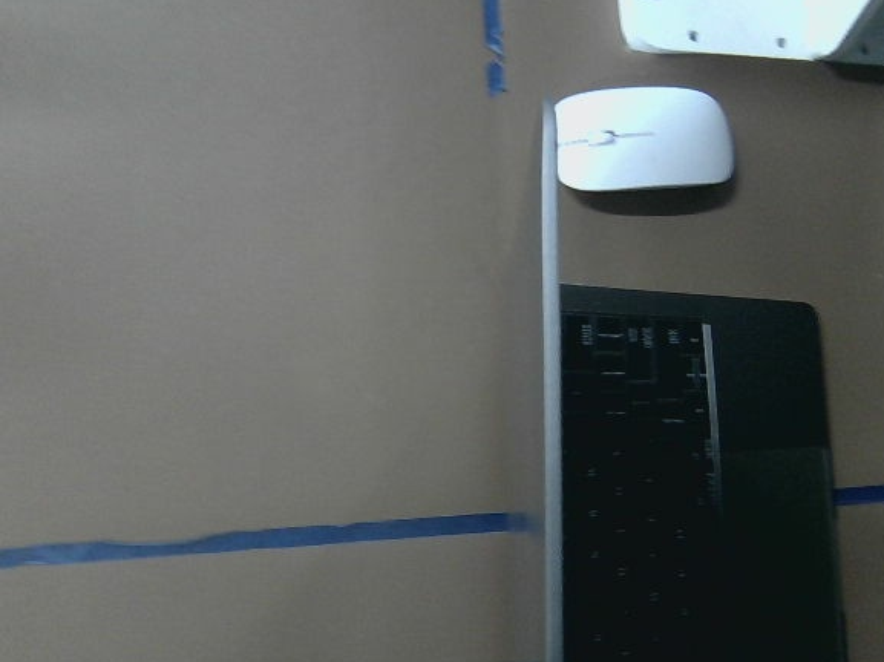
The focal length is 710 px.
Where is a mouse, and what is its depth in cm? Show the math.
Position in the image: (624, 137)
Opposite edges: (642, 88), (647, 187)
Size in the image = √((647 - 642)² + (187 - 88)²) = 99 px
Real size ≈ 5.8 cm
Depth = focal length × real size / size in the image = 710 × 5.8 / 99 = 41.6 cm
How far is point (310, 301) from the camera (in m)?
0.37
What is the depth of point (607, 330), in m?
0.39
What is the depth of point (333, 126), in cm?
38.7
